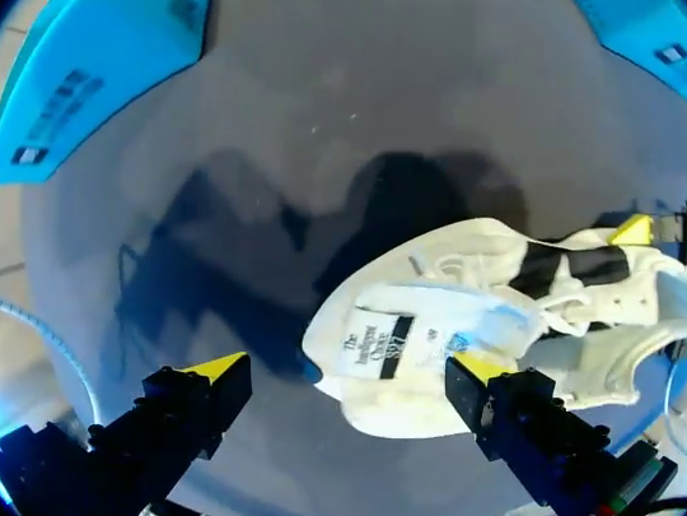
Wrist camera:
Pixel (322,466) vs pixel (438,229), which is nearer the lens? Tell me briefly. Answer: Weighing pixel (322,466) against pixel (438,229) for camera distance, the nearer is pixel (438,229).
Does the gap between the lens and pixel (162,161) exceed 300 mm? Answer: no
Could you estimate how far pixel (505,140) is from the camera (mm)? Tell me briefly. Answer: In this image, the depth of pixel (505,140) is roughly 152 mm.
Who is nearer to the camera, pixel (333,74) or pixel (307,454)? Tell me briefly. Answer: Pixel (333,74) and pixel (307,454) differ in depth, and the closer of them is pixel (333,74).
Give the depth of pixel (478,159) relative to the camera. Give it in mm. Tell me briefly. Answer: From where the picture was taken, pixel (478,159) is about 157 mm away.
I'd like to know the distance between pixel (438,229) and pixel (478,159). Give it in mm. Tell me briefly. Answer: A straight line from pixel (438,229) to pixel (478,159) would be 58 mm long.
